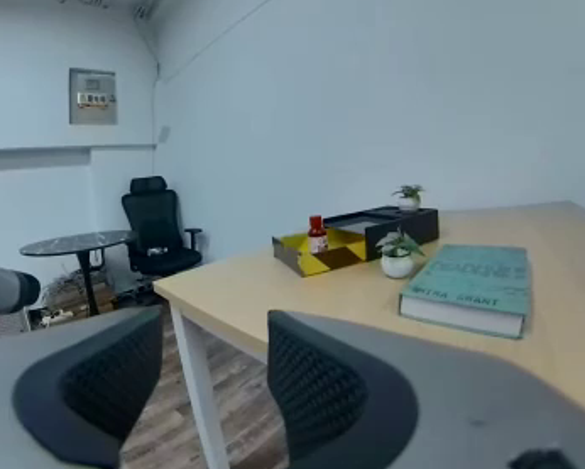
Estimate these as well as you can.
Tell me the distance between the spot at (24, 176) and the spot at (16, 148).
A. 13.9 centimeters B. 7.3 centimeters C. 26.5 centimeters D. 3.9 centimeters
C
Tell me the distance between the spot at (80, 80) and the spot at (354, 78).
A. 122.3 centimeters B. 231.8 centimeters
B
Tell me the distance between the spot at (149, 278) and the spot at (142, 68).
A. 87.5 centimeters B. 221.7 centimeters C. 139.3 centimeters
B
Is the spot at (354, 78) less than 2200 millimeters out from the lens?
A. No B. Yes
B
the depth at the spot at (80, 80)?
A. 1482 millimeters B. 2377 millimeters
A
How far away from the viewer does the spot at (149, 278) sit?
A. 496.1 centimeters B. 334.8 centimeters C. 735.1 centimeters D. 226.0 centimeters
D
